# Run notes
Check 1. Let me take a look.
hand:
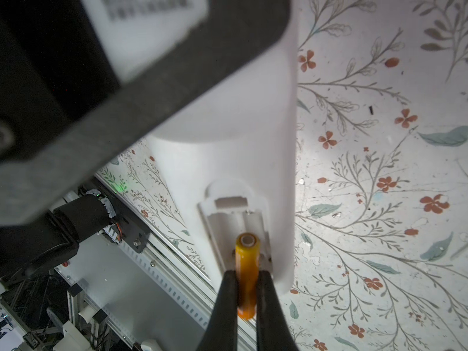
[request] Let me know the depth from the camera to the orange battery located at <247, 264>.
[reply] approx. 3.2 in
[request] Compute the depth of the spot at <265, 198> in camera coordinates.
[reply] approx. 2.7 in
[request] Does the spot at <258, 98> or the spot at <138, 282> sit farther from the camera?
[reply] the spot at <138, 282>
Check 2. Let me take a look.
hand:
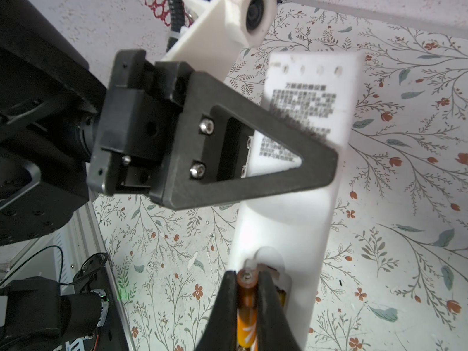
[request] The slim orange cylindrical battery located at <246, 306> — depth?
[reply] approx. 3.4 in
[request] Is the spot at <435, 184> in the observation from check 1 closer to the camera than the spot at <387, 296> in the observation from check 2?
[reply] yes
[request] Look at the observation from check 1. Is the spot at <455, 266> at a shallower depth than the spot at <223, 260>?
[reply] no
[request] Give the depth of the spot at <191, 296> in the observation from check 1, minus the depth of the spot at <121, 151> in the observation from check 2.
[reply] 10.8 in
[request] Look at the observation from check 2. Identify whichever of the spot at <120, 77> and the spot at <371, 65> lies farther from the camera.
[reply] the spot at <371, 65>
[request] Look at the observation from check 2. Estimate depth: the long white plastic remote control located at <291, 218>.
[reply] approx. 3.7 in
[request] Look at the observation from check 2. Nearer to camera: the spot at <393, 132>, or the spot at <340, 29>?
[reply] the spot at <393, 132>
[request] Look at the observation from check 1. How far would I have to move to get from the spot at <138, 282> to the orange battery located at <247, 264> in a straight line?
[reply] approx. 18.0 in
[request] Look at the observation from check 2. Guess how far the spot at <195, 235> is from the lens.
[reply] approx. 14.3 in
